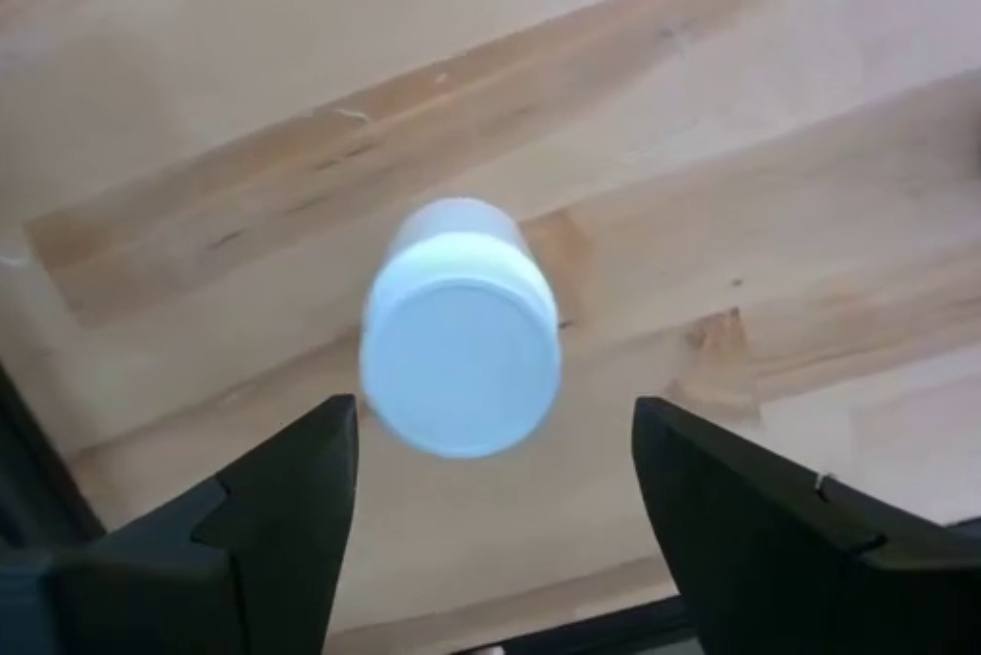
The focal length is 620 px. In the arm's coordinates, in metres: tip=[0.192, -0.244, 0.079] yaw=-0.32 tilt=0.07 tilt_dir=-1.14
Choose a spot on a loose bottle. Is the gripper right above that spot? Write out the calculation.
Loose bottle: pixel (459, 354)
Spot straight below the gripper: (498, 424)
Gap right in the image ≈ -0.008 m
Gap up in the image ≈ 0.013 m
Image right, in the arm's axes = (cos(yaw), sin(yaw)) = (cos(-0.32), sin(-0.32)) = (0.949, -0.315)
Image up, in the arm's axes = (-sin(yaw), cos(yaw)) = (0.315, 0.949)
Move = gap right × image right + gap up × image up = -0.008 × (0.949, -0.315) + 0.013 × (0.315, 0.949) = (-0.003, 0.015) m
Goal = tip + move = (0.192, -0.244) + (-0.003, 0.015) = (0.189, -0.229) m
Distance to move = √((-0.003)² + 0.015²) = 0.015 m
Lined up (within 0.02 m)? 0.015 < 0.02, so yes
